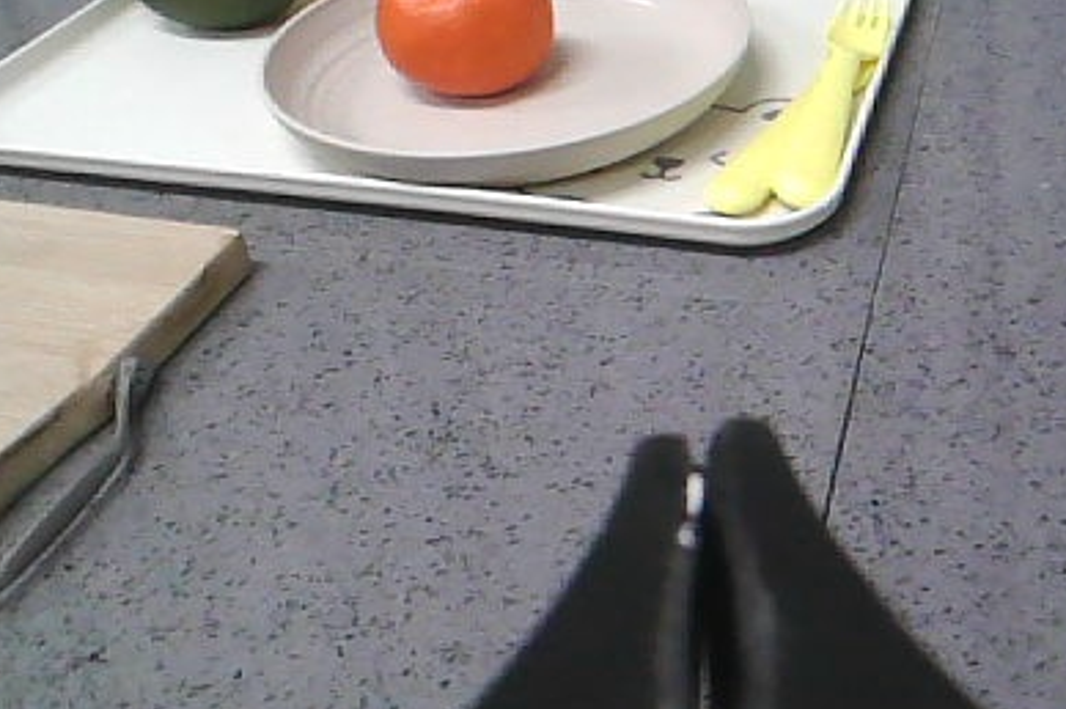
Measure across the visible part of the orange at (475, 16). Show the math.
True size: about 6.9 cm
Edge pixels: (377, 16), (553, 16)
Size in the image = 553 - 377 = 176 px
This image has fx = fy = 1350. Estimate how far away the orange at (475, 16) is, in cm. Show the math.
Depth = focal length * true size / size in the image = 1350 * 6.9 / 176 = 52.9 cm
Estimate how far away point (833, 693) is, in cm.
7.4
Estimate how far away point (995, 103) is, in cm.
53.8
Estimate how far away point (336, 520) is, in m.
0.36
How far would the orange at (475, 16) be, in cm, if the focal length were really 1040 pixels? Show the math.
Depth = focal length * true size / size in the image = 1040 * 6.9 / 176 = 40.8 cm
